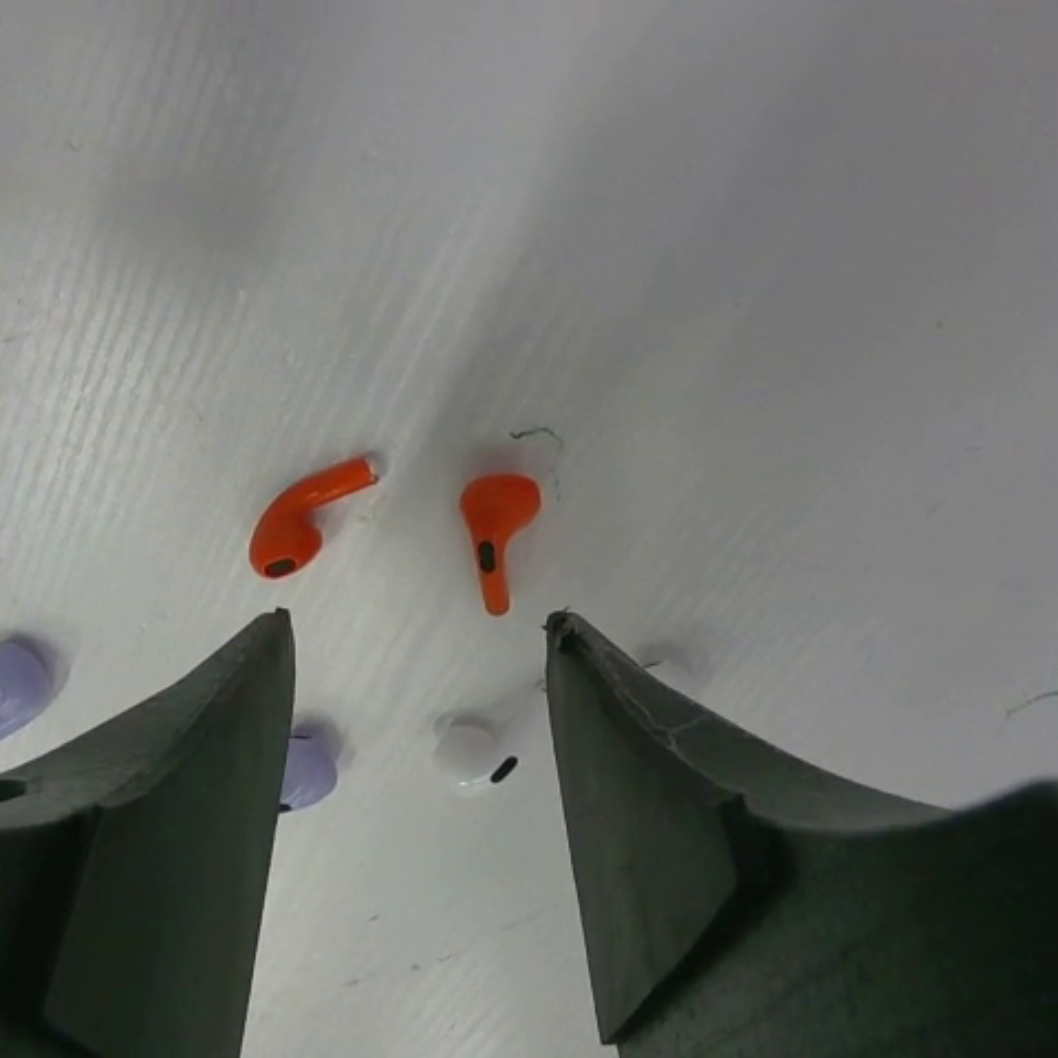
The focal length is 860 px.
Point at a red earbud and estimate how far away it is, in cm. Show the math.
Location: (285, 541)
Opposite edges: (257, 572), (351, 458)
Size in the image = √((351 − 257)² + (572 − 458)²) = 148 px
Physical size ≈ 3.0 cm
Depth = focal length × physical size ÷ size in the image = 860 × 3.0 ÷ 148 = 17.4 cm
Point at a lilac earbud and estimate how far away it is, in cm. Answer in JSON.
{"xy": [16, 684], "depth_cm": 18.8}
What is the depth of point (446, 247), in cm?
16.2
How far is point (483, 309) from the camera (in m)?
0.17
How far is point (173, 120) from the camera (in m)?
0.15
